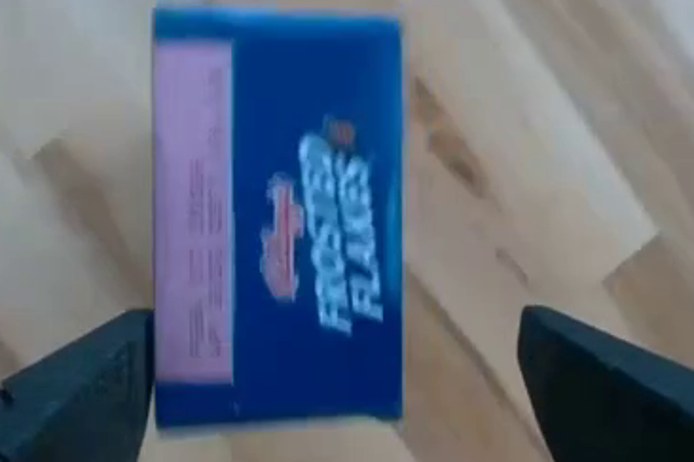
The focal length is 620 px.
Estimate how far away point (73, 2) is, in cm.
21.5
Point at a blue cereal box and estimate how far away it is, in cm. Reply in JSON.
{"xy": [279, 82], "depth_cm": 10.2}
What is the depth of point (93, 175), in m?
0.215
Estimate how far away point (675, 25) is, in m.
0.242
